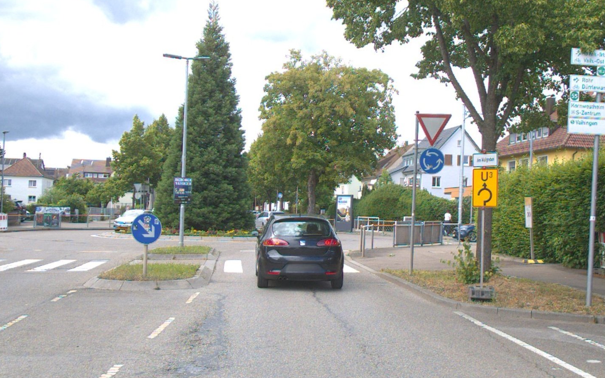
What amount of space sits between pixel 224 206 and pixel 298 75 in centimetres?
2530

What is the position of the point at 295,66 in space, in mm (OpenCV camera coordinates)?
(-669, -10156, 60338)

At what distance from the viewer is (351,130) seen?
221ft

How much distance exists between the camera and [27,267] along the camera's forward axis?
17.8 metres

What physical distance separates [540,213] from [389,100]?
4729cm

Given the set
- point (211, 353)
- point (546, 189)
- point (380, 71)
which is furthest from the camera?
point (380, 71)

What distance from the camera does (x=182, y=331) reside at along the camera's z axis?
8.68m

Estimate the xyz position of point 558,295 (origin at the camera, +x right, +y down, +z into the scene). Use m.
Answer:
(4.49, 1.78, 11.99)

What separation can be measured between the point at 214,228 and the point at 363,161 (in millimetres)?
25058

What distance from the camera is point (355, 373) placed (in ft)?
21.5

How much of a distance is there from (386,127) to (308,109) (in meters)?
9.49

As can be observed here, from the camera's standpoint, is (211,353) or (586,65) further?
(586,65)

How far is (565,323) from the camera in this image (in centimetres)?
948

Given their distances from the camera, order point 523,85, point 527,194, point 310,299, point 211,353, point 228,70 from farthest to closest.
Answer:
1. point 228,70
2. point 527,194
3. point 523,85
4. point 310,299
5. point 211,353

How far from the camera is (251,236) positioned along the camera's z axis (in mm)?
34622

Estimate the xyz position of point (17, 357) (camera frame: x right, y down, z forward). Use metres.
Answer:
(-2.89, 1.63, 6.92)

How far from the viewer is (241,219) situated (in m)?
37.3

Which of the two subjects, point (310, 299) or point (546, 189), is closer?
point (310, 299)

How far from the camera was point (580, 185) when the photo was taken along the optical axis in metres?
17.5

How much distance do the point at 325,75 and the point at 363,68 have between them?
194 inches

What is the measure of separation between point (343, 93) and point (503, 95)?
149 feet

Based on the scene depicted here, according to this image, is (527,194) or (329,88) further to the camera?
(329,88)

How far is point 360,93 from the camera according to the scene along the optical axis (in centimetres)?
5943
